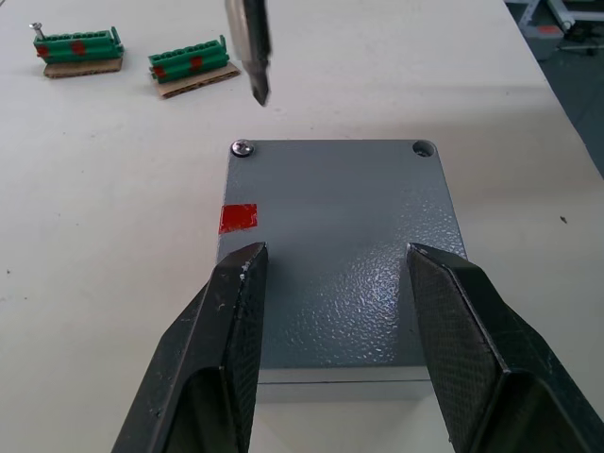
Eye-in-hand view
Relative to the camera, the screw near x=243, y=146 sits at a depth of 12.2 centimetres.
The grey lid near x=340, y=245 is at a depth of 10.1 centimetres.
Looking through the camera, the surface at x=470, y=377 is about 6.2 centimetres away.
